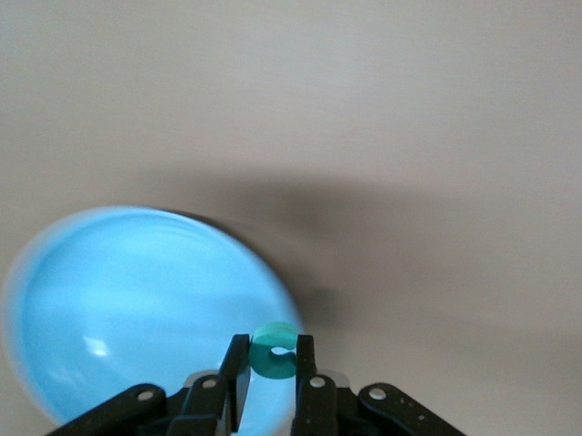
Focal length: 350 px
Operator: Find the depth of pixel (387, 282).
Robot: 24.0 centimeters
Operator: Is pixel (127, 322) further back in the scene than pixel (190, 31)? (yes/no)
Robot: Yes
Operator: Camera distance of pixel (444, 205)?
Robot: 22.4 centimeters
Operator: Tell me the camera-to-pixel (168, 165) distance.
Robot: 22.8 centimeters
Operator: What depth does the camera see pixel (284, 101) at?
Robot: 21.3 centimeters
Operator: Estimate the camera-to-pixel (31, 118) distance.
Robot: 22.5 centimeters
